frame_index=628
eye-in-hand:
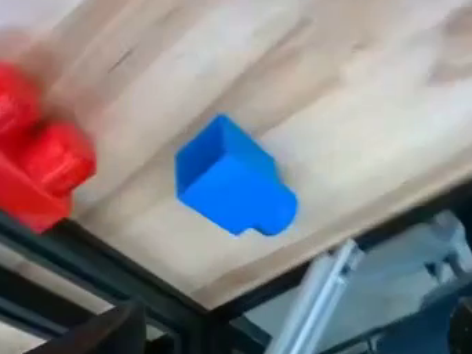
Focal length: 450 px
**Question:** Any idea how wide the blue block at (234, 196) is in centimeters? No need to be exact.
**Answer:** ~4 cm

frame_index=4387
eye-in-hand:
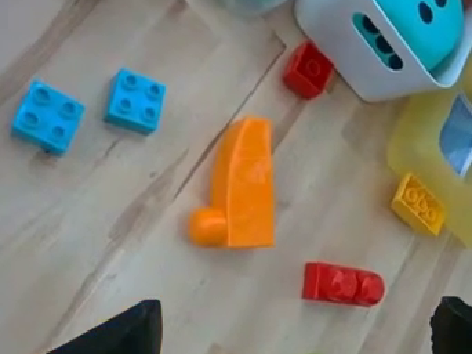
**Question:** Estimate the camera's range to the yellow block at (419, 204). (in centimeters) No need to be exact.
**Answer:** ~43 cm

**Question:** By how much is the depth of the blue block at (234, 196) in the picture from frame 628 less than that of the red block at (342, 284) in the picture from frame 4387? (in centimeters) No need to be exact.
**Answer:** 16 cm

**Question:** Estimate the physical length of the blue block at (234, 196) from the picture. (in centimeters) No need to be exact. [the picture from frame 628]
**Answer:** ~6 cm

